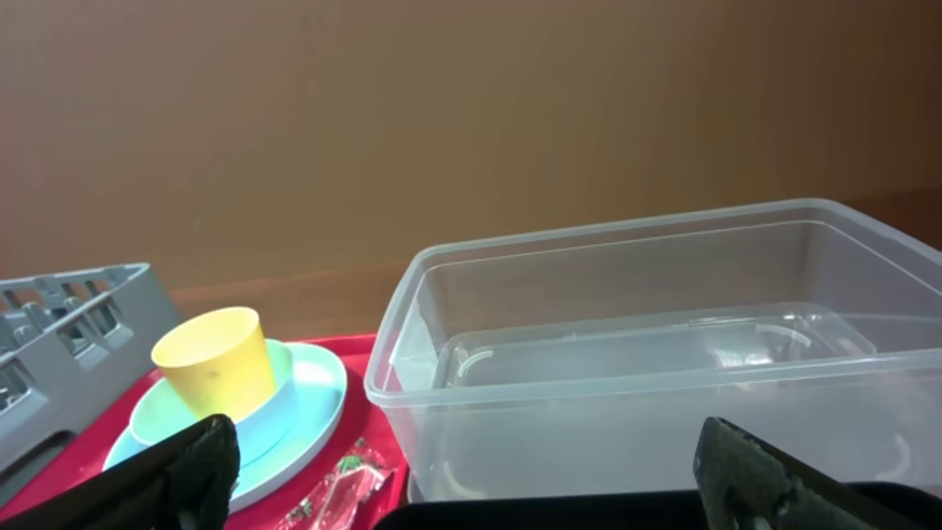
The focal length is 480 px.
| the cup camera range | 32.6 centimeters. |
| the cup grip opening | 6.8 centimeters. |
